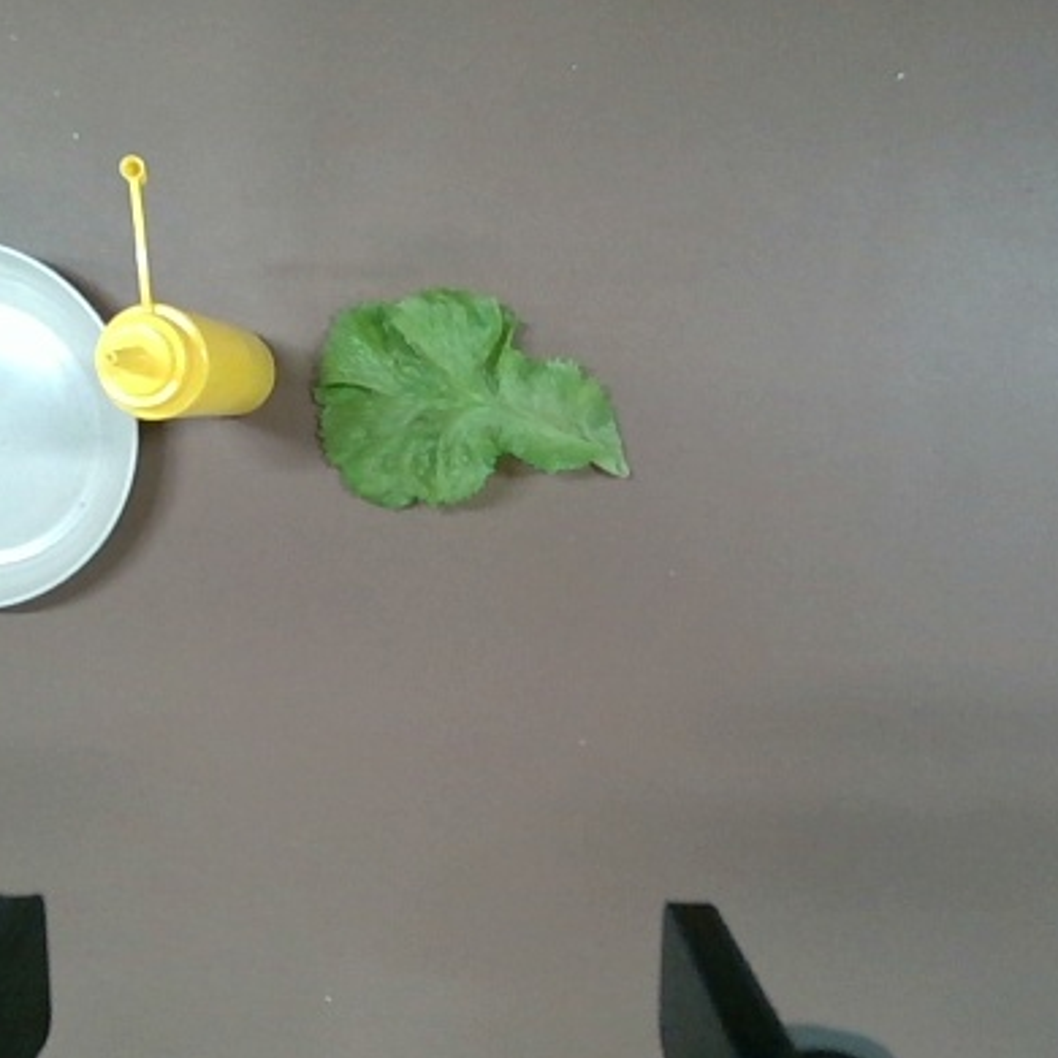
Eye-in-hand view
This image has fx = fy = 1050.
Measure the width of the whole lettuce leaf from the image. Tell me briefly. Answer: 14.4 cm or so.
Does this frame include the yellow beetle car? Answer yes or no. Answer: no
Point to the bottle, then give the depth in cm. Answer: (191, 367), 43.1 cm
